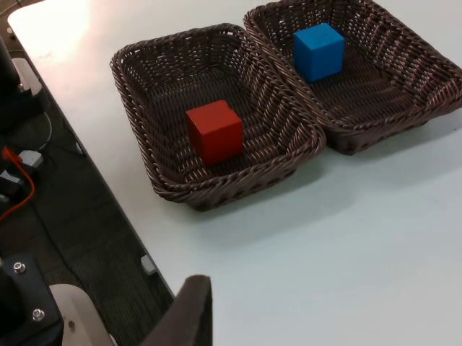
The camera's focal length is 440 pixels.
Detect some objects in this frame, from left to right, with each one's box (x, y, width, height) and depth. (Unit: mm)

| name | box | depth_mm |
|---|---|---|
| brown wicker basket | [111, 25, 215, 185] | 629 |
| red cube | [187, 100, 56, 66] | 489 |
| brown wicker basket | [244, 0, 218, 154] | 604 |
| blue cube | [294, 23, 51, 58] | 574 |

